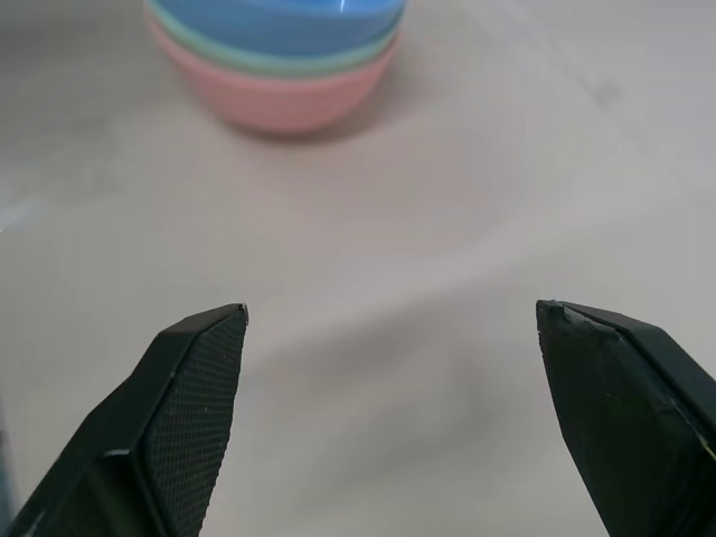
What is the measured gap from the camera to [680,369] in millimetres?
65

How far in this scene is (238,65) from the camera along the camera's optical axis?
188 mm

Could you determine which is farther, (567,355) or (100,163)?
(100,163)

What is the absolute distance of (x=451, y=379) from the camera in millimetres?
159

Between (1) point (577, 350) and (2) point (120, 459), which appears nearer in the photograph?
(2) point (120, 459)

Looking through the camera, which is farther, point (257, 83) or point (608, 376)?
point (257, 83)

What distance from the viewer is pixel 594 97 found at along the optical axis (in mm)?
312

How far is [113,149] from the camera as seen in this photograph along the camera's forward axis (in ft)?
0.749

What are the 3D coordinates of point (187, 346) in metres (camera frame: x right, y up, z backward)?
(-0.027, -0.013, -0.073)

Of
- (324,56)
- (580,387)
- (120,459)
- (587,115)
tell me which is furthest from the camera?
(587,115)

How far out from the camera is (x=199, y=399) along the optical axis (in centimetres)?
7.3

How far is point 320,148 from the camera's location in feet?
0.805

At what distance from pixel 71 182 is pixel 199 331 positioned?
0.186m

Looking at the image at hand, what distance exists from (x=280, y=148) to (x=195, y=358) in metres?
0.187

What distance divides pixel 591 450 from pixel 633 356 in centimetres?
2.0

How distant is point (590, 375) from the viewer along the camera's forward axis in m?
0.077

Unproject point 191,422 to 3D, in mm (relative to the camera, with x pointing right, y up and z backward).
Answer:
(-25, -24, -70)

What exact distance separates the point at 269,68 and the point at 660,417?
185 mm

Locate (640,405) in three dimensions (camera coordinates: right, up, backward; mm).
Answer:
(43, -20, -64)

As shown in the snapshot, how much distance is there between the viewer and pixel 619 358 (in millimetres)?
69

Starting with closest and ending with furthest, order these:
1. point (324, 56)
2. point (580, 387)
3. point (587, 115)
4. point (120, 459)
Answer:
point (120, 459), point (580, 387), point (324, 56), point (587, 115)

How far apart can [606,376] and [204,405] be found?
67 millimetres
